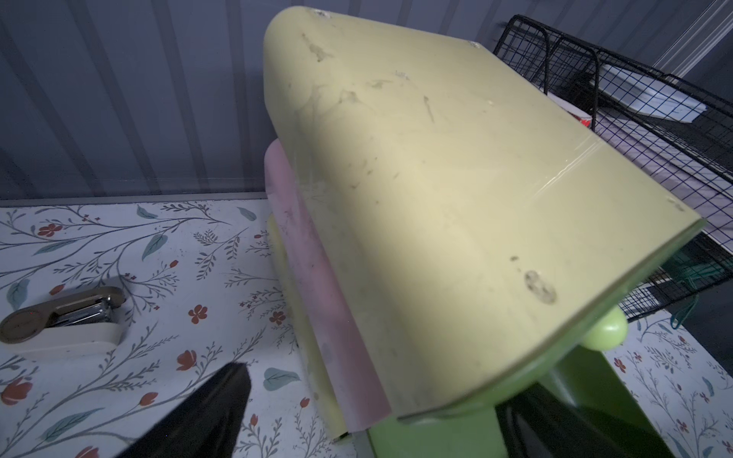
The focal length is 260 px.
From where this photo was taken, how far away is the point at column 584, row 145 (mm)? About 145 millimeters.
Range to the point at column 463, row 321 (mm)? The camera is 65 millimeters from the point at column 463, row 321.
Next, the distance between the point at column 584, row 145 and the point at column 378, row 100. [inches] roughly 4.9 inches
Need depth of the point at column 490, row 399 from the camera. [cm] 6.2 centimeters.
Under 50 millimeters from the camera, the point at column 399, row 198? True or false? false
